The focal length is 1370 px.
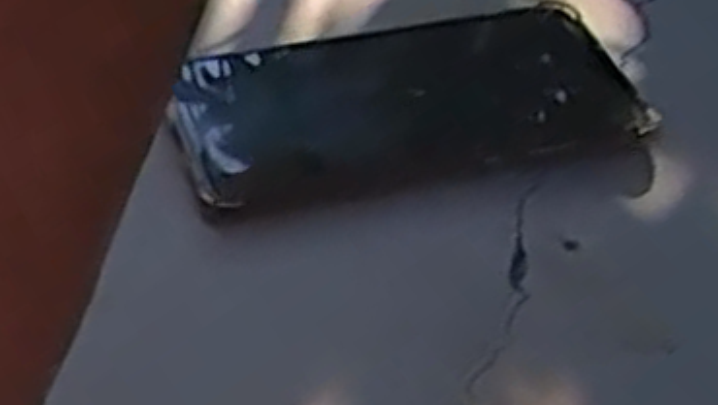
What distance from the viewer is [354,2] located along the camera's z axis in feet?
1.657

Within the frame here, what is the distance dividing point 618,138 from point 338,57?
0.328 feet

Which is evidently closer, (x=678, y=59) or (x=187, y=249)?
(x=187, y=249)

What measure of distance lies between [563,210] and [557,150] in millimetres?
26

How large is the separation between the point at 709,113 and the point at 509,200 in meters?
0.223

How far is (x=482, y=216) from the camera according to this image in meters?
0.450

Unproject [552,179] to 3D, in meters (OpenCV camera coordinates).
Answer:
(0.063, -0.008, 0.456)

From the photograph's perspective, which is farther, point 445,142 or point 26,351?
point 445,142

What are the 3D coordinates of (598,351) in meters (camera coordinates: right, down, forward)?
(0.072, 0.045, 0.420)

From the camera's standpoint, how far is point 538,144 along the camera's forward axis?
46.7cm

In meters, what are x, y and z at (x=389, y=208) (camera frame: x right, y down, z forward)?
(0.010, 0.002, 0.451)

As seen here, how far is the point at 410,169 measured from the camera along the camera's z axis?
0.463m

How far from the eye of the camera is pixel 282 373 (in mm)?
389

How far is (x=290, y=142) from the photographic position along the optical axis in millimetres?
459

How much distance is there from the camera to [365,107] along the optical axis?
473 millimetres

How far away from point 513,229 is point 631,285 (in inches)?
1.72

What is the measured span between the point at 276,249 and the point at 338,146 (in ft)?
0.182

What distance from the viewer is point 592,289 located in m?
0.432

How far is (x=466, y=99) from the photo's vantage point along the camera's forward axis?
48.1 cm

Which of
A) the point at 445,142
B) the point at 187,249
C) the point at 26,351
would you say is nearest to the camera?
the point at 26,351

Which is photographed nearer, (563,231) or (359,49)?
(563,231)

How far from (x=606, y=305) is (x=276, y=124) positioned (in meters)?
0.125

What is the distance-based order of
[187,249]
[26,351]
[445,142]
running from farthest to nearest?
1. [445,142]
2. [187,249]
3. [26,351]
